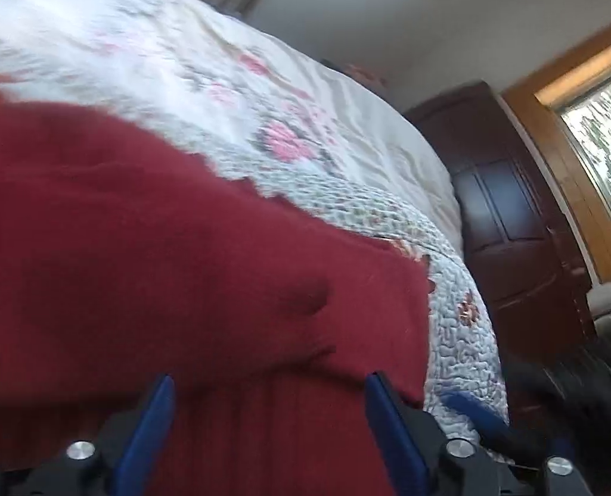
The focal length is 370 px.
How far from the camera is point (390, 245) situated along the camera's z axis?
41.9 centimetres

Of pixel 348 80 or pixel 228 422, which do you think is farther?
pixel 348 80

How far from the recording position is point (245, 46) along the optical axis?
929mm

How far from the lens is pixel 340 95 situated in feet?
3.631

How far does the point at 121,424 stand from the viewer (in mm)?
80

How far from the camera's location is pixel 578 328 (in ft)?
2.788

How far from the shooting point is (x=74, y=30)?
21.93 inches

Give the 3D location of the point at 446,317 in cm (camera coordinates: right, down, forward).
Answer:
(23.9, 11.2, 57.5)

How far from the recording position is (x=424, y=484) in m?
0.067

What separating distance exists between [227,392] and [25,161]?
0.647ft

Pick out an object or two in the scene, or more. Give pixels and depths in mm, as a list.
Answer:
- quilt (126, 56): 618 mm
- dark wood cabinet (514, 211): 1159 mm

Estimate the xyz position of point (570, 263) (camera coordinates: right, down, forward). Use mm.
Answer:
(860, 26, 953)

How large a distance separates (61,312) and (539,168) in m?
1.467

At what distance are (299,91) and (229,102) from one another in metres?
0.279

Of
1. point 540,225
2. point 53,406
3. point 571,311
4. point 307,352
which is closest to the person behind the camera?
point 53,406

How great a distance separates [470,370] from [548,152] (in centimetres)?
109.0

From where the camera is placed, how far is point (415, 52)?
1825 mm

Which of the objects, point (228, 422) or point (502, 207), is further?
point (502, 207)
